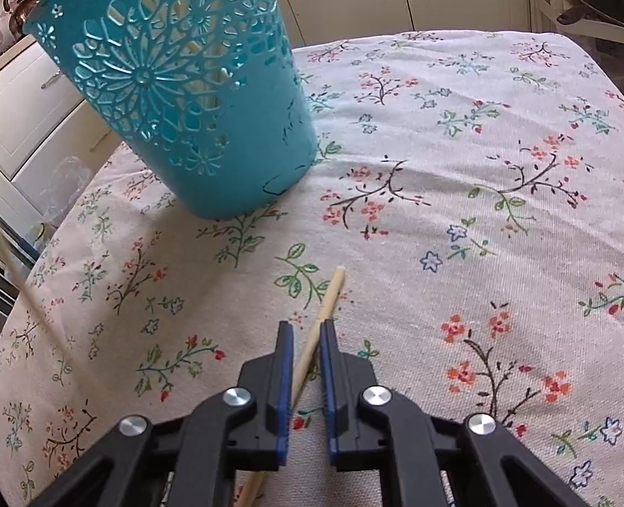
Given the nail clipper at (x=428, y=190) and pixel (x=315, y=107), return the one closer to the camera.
No nail clipper in view.
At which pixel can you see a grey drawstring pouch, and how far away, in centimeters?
Grey drawstring pouch not found.
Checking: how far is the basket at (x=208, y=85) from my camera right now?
12.6 centimeters.
